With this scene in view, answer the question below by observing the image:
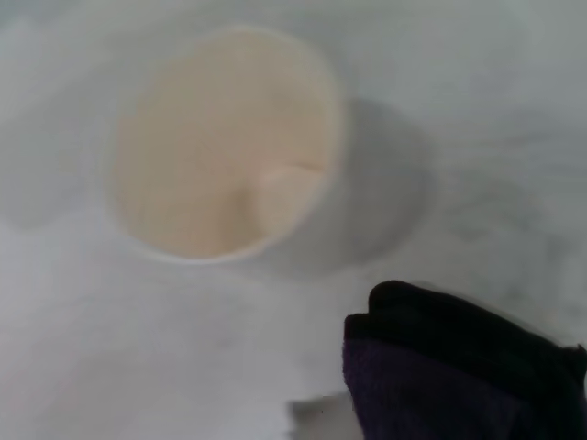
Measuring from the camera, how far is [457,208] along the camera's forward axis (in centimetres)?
23.8

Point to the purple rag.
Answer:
(459,371)

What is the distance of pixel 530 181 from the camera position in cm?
23.2

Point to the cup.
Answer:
(225, 148)
